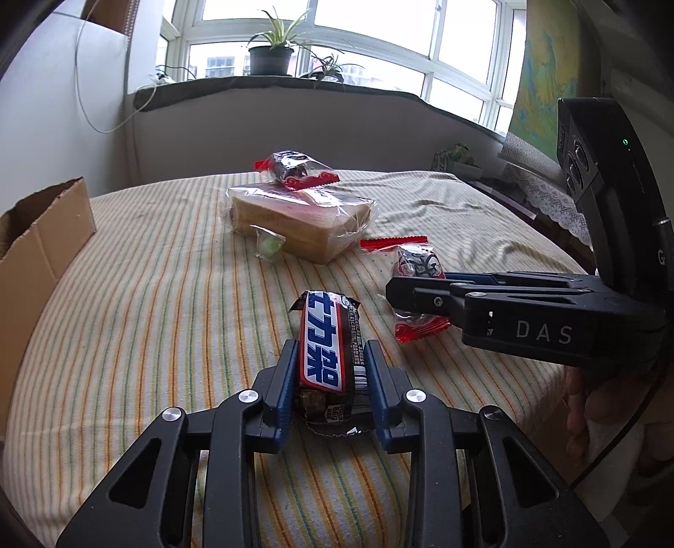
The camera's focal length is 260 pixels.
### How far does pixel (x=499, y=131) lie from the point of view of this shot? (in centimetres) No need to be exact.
163 cm

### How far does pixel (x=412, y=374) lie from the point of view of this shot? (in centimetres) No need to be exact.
12 cm

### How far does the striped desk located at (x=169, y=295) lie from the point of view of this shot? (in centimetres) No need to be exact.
14 cm

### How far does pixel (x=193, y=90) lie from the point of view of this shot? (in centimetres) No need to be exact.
49 cm

